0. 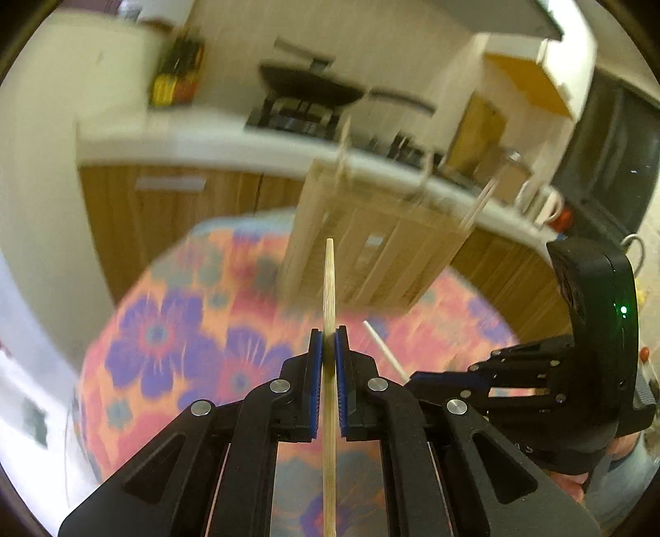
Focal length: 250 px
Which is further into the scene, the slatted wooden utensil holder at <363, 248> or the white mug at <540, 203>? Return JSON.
{"answer": "white mug"}
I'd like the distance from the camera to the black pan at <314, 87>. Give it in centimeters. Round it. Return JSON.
{"answer_cm": 49}
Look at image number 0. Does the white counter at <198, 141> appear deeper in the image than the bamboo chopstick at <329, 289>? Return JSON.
{"answer": true}
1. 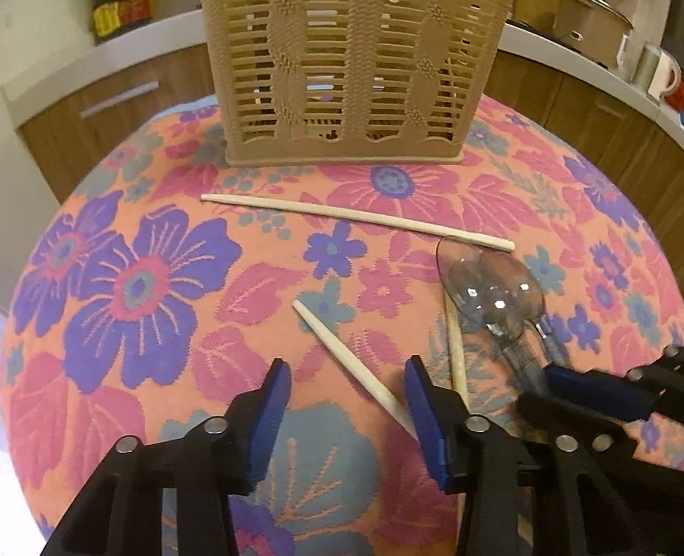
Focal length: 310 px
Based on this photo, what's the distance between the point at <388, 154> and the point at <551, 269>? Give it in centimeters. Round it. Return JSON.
{"answer_cm": 14}
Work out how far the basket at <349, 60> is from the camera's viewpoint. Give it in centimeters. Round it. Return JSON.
{"answer_cm": 15}
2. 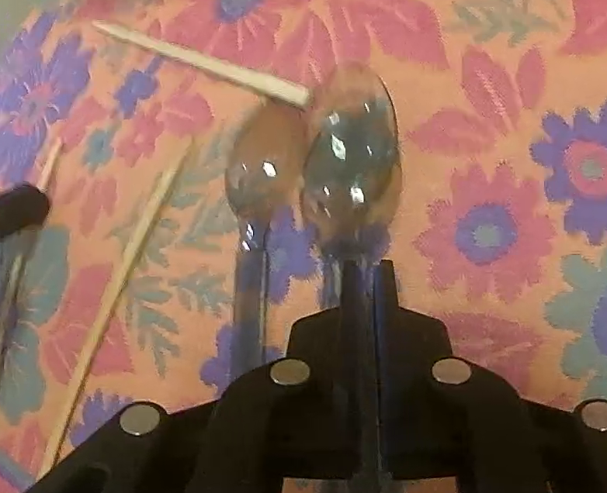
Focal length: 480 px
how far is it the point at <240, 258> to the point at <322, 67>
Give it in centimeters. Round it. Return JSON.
{"answer_cm": 8}
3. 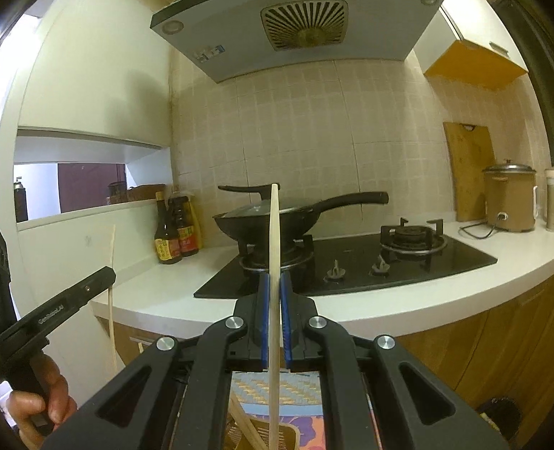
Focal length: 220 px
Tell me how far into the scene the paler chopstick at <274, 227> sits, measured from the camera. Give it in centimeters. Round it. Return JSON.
{"answer_cm": 16}
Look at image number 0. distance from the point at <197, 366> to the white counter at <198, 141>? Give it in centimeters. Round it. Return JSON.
{"answer_cm": 35}
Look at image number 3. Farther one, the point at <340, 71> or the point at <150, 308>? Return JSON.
{"answer": "point at <340, 71>"}
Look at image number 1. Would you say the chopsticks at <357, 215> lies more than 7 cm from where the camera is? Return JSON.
{"answer": true}
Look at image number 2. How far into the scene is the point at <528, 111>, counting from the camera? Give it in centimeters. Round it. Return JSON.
{"answer_cm": 14}
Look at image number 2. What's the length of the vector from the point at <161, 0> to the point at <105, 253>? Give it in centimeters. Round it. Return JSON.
{"answer_cm": 16}
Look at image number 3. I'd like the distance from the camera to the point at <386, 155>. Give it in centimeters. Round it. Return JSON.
{"answer_cm": 79}
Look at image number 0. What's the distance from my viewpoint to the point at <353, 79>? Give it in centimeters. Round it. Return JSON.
{"answer_cm": 78}
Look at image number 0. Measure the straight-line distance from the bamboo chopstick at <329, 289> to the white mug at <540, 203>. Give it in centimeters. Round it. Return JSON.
{"answer_cm": 129}
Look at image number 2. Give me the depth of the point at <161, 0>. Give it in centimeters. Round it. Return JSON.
{"answer_cm": 25}
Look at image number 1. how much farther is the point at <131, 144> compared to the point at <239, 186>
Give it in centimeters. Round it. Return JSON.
{"answer_cm": 4}
